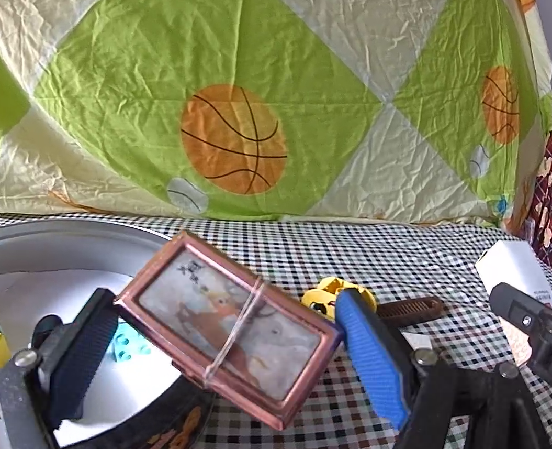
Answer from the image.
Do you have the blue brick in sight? yes
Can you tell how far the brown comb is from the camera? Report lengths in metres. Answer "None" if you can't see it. The distance between the lens and the brown comb is 0.303m.
